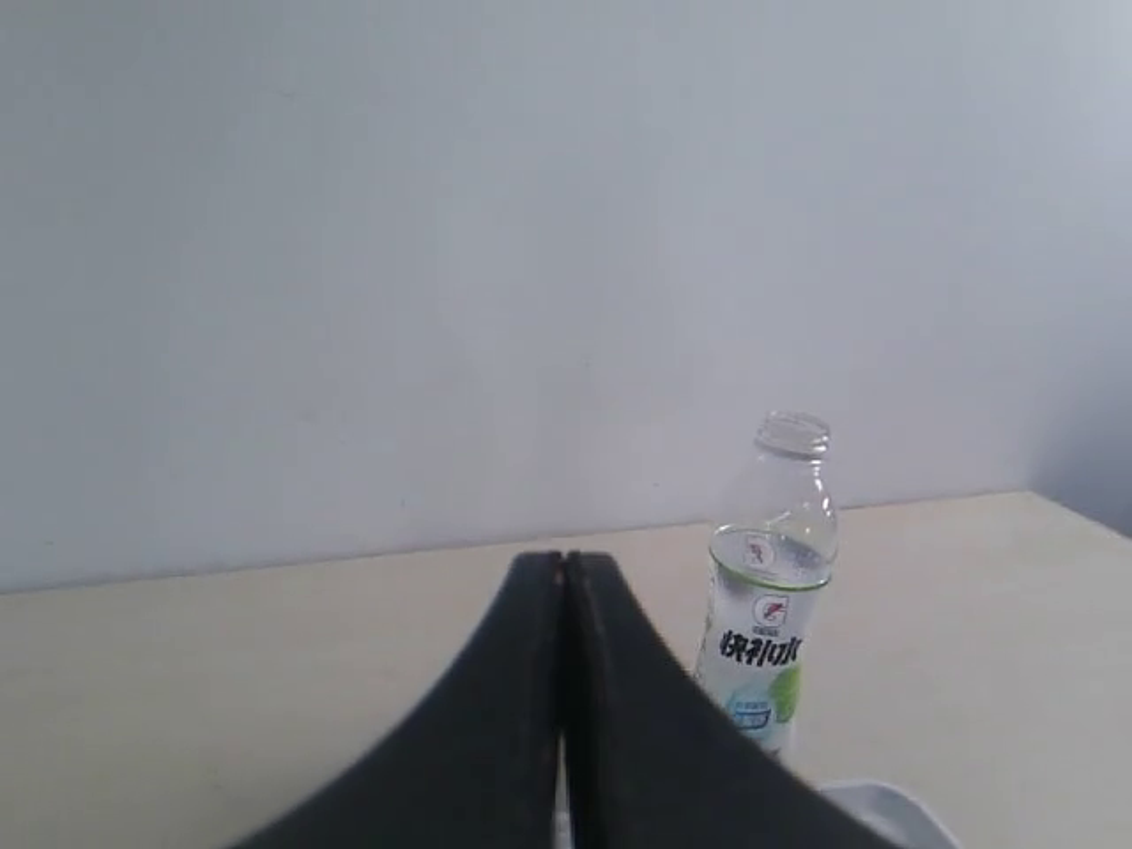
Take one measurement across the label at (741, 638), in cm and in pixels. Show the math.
True size ~ 5.3 cm
Edge pixels: (706, 631), (801, 650)
Size in pixels = sqrt((801 - 706)**2 + (650 - 631)**2) = 97 px
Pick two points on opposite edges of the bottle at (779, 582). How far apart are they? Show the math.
True size ~ 5.8 cm
Edge pixels: (711, 566), (818, 591)
Size in pixels = sqrt((818 - 711)**2 + (591 - 566)**2) = 110 px
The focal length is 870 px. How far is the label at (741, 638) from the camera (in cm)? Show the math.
Distance = focal length * true size / size in pixels = 870 * 5.3 / 97 = 47.5 cm
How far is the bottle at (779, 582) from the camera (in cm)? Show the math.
Distance = focal length * true size / size in pixels = 870 * 5.8 / 110 = 45.9 cm
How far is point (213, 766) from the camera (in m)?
0.48
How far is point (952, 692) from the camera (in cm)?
64.1
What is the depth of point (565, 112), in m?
0.65
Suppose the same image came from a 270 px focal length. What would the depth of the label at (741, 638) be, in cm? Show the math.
Distance = focal length * true size / size in pixels = 270 * 5.3 / 97 = 14.8 cm
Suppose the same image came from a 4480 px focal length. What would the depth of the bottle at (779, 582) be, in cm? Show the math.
Distance = focal length * true size / size in pixels = 4480 * 5.8 / 110 = 236.2 cm
